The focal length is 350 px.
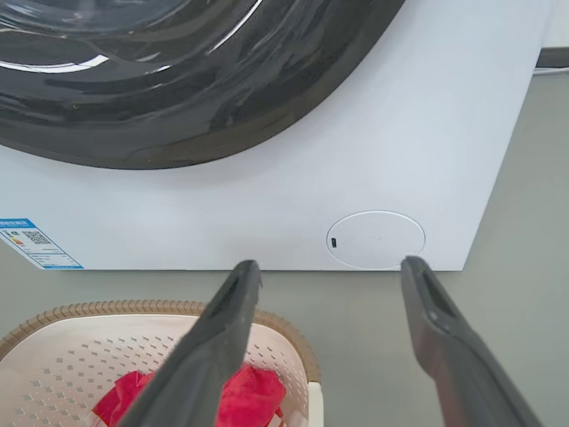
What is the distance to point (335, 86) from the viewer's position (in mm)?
235

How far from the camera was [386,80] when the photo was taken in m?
0.25

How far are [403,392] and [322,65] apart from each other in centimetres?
34.1

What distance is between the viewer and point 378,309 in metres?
0.44

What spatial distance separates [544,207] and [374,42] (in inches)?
16.69

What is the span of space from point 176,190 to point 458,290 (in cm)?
35.7

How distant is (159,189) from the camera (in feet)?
1.28

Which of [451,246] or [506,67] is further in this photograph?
[451,246]

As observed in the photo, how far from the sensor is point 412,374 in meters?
0.38

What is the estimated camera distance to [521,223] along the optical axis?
463 mm

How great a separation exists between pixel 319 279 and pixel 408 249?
130mm

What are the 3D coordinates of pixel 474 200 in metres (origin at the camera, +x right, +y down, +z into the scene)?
(0.188, -0.013, 0.331)

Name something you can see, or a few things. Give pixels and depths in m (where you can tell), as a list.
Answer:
- white washing machine (439, 129): 0.274 m
- basket (137, 308): 0.343 m
- dark round door (116, 58)

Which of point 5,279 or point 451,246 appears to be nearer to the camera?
point 451,246

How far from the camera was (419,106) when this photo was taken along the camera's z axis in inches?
10.26

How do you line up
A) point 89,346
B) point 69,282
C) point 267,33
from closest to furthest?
point 267,33 → point 89,346 → point 69,282

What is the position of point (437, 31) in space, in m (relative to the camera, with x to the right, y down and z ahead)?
(0.099, -0.117, 0.215)

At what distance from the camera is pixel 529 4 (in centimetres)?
19.4
